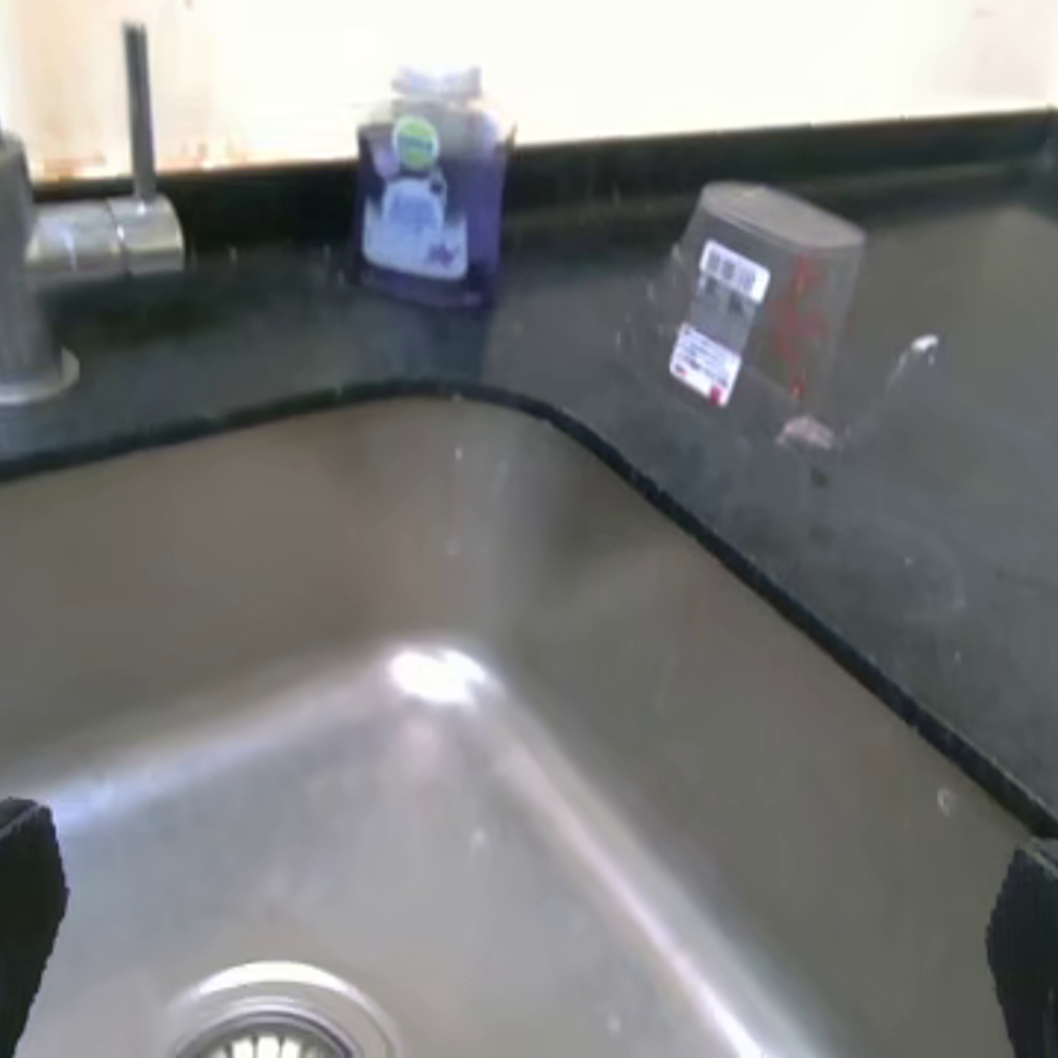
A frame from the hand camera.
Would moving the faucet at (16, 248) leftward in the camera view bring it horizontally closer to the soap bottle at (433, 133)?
no
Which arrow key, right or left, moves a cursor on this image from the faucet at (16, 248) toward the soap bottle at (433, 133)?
right
